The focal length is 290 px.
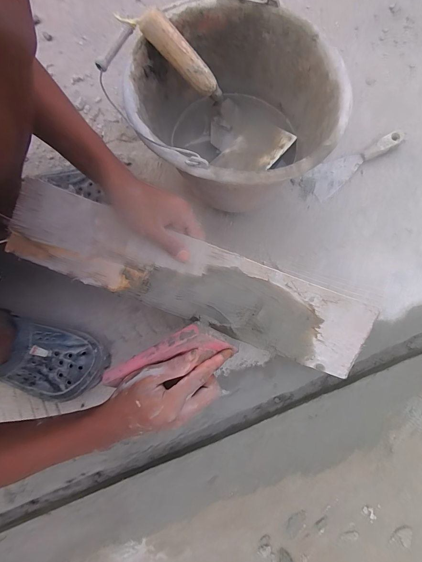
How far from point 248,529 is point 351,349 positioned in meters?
0.308

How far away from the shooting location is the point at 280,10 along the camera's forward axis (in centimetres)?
36.9

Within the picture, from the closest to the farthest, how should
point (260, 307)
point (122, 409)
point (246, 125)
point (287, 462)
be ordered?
point (122, 409), point (260, 307), point (287, 462), point (246, 125)

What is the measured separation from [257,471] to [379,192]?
21.24 inches

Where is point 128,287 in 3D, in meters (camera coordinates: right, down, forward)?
(-0.107, 0.008, 0.387)

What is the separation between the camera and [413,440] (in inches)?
17.29

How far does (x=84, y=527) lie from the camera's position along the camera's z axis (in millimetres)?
449

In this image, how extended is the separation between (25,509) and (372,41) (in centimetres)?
111.1

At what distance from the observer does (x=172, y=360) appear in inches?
13.08

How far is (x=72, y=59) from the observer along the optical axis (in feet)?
1.996

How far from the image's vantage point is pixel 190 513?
1.446 feet

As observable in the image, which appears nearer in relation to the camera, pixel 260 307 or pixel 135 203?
pixel 135 203

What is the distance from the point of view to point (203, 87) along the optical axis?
41.2 centimetres

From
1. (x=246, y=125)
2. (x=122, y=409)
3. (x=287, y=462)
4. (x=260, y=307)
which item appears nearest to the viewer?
(x=122, y=409)

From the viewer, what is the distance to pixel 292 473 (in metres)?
0.443

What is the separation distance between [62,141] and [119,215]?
10.6 centimetres

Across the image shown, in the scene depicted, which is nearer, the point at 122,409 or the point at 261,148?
the point at 122,409

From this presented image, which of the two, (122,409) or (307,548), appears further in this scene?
(307,548)

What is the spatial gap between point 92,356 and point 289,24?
550 millimetres

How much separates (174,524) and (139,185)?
1.605ft

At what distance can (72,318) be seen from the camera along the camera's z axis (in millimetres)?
524

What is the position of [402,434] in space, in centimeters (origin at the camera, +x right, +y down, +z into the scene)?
(31.4, 25.1, 44.4)

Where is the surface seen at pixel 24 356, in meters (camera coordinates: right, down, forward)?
(-0.273, 0.111, 0.449)
